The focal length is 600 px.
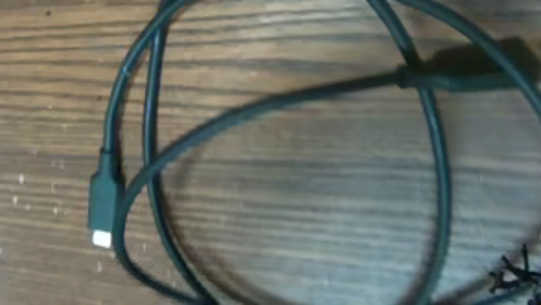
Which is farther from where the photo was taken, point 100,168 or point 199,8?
point 100,168

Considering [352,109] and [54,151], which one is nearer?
[352,109]

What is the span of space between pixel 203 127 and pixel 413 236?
0.078 m

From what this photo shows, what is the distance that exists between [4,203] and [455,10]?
19.2 cm

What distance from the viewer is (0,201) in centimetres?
24.8

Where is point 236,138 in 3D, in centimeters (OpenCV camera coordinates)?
(-1.2, -0.5, 20.6)

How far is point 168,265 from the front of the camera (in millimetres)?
231

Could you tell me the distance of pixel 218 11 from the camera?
0.195m

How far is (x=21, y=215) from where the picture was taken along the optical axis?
246 millimetres

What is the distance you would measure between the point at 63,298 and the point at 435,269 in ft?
0.500

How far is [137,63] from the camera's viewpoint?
209 mm

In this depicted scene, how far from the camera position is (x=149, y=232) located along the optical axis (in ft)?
0.751

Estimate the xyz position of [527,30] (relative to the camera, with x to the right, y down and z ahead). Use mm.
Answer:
(72, -35, 169)

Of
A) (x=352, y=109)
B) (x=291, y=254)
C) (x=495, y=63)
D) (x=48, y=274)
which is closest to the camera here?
(x=495, y=63)

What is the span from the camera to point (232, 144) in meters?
0.207

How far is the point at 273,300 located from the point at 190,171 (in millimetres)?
55

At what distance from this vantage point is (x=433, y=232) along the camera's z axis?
0.640 feet

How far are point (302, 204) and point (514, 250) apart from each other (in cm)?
6.7

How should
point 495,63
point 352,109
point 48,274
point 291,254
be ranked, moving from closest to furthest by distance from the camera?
point 495,63, point 352,109, point 291,254, point 48,274

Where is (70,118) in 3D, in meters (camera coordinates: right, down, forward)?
(-0.077, -0.013, 0.225)

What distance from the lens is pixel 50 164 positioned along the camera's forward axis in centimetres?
23.4

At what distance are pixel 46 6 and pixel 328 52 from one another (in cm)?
10.7

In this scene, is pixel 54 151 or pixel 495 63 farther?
pixel 54 151
